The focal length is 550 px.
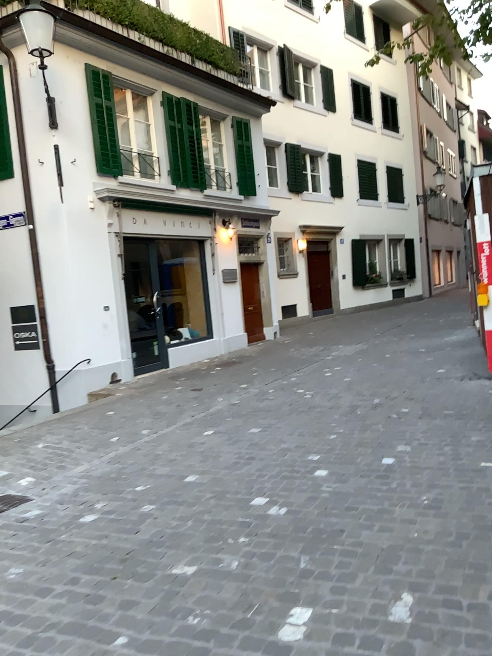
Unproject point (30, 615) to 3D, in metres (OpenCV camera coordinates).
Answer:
(-0.97, 1.34, 2.48)

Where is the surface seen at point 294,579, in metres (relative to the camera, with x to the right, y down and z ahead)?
(0.23, 1.19, 2.52)

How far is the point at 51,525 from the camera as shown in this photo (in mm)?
3553

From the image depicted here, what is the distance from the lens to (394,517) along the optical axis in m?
3.06

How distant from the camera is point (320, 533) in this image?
2967 mm

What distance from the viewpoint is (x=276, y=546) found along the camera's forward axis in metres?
2.88

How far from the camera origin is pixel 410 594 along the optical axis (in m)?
2.30

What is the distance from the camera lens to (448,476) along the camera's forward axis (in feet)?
11.7

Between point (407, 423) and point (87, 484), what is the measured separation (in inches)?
109

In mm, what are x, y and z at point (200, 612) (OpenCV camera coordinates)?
(-193, 1248, 2336)

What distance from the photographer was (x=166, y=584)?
8.54ft

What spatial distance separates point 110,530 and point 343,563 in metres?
1.50

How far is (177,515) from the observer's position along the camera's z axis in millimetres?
3482

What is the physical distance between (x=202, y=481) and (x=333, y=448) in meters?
1.10

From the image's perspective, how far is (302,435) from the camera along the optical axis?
16.0 ft
